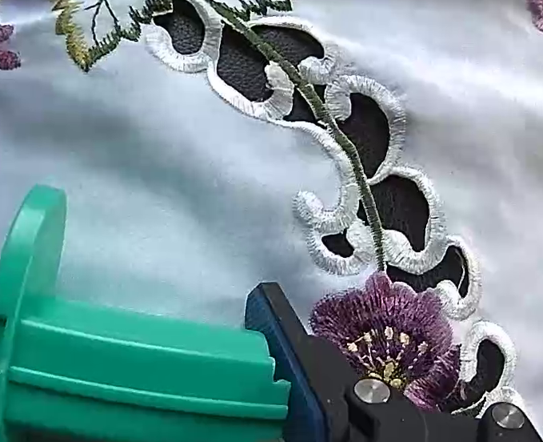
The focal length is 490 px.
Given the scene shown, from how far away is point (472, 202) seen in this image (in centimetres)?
14.5

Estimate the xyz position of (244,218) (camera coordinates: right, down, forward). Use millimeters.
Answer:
(-7, -1, 129)

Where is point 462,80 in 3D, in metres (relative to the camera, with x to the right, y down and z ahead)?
(0.069, -0.045, 0.158)

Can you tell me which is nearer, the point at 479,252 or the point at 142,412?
the point at 142,412

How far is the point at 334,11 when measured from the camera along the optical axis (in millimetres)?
155

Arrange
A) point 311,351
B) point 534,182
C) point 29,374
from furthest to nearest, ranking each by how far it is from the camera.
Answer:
point 534,182, point 311,351, point 29,374

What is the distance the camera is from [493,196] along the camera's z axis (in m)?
0.148

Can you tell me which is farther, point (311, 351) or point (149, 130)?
point (149, 130)

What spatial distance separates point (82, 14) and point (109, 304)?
0.292 ft

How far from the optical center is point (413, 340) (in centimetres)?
12.9

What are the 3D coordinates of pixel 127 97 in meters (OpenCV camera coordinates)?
(-0.040, -0.035, 0.131)

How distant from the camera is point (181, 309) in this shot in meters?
0.120

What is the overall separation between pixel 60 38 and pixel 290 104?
72mm

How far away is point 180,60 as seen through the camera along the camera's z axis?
13.7 cm

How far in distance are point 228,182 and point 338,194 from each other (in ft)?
0.102

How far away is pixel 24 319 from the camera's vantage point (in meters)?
0.080

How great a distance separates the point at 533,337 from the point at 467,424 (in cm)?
6.7

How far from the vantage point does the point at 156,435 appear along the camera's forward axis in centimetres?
8.4

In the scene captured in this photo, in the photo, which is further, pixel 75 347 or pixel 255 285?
pixel 255 285

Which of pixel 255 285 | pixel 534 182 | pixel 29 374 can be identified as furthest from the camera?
pixel 534 182

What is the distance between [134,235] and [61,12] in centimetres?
7.6

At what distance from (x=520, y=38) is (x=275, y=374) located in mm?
161

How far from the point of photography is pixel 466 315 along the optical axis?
0.135 metres
